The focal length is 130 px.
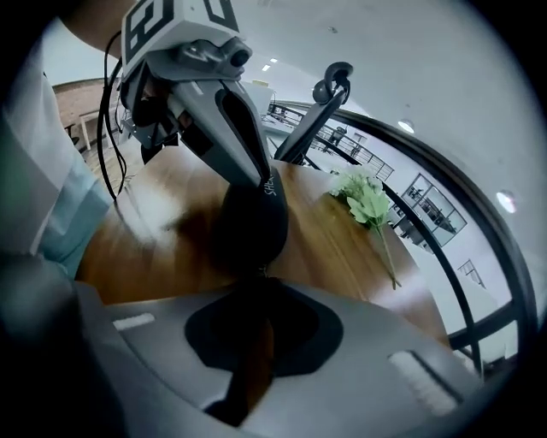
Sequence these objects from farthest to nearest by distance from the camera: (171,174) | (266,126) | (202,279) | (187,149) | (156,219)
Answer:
(266,126) → (187,149) → (171,174) → (156,219) → (202,279)

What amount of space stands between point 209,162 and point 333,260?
17.9 cm

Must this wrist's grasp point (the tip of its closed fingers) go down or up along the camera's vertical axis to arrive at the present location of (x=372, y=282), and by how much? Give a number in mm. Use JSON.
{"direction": "down", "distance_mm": 45}

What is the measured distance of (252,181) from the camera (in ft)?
0.356

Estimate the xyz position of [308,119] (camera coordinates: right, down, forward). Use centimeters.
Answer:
(17.9, -45.3, 51.5)

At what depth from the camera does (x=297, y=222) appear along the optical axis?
18.8 cm

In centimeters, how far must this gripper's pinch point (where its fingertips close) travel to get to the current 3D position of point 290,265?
4.2

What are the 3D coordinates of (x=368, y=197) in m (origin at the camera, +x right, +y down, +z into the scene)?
(0.205, -0.038, 0.230)

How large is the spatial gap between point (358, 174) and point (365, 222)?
0.354 feet

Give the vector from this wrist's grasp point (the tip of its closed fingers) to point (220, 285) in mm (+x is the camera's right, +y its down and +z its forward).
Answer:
(-36, 7, -7)

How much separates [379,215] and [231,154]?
28.9 centimetres

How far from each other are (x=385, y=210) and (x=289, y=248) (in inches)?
9.07

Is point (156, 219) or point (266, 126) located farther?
point (266, 126)

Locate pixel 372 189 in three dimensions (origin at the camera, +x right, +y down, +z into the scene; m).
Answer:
(0.264, -0.068, 0.281)

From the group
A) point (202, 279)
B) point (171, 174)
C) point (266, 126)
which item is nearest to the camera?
point (202, 279)

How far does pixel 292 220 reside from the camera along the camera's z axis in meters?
0.190

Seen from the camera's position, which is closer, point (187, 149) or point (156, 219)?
point (156, 219)

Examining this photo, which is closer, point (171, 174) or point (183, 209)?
point (183, 209)

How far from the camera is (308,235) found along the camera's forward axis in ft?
0.578

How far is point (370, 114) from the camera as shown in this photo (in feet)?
8.830

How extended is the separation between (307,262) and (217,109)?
0.558ft

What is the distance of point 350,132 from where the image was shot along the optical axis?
365.7 cm

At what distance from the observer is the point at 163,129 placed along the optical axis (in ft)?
0.295

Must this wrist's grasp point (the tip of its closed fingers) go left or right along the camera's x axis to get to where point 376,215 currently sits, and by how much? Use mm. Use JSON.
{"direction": "right", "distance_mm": 224}

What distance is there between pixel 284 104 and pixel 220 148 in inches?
70.09

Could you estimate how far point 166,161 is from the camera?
0.197m

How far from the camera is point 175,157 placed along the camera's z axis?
0.213 m
